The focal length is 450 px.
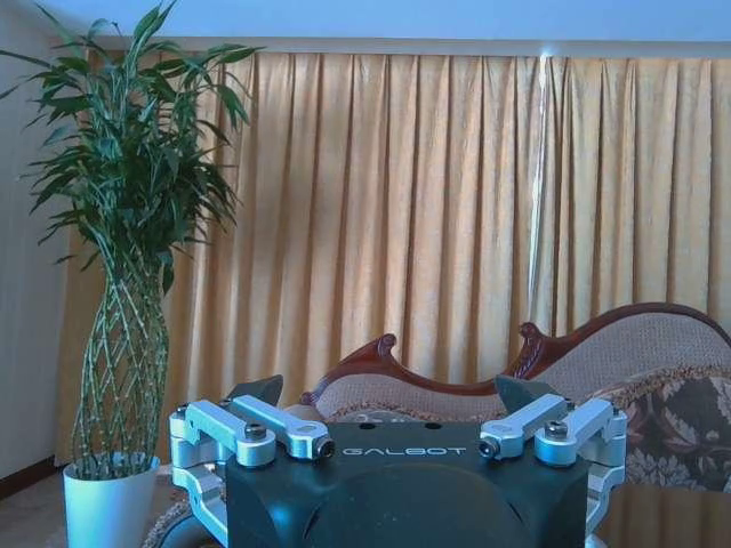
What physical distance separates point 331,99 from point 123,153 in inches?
45.56

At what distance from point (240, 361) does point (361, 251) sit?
2.832ft

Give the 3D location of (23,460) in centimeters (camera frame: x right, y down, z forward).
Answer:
(-172.6, 90.7, 222.9)

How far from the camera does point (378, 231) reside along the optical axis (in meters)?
2.361

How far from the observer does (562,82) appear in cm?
233.7

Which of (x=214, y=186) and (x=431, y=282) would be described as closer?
(x=214, y=186)

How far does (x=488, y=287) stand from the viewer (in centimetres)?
228.9

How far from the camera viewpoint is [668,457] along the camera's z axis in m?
1.395

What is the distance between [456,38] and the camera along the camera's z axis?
6.911ft

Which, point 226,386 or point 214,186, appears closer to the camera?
point 214,186

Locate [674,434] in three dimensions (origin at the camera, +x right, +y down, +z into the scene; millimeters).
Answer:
(977, 493, 1417)

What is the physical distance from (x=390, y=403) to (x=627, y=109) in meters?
1.984

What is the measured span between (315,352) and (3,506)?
1.572 m

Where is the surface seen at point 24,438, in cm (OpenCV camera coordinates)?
(-172.2, 79.9, 223.0)

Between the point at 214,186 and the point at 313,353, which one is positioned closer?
the point at 214,186

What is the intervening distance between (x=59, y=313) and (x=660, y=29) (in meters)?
3.250

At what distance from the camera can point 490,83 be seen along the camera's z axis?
7.690ft

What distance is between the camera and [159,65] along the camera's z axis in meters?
1.837

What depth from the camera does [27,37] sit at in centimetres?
213.5

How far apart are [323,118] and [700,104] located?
195.0cm

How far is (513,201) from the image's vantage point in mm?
2296
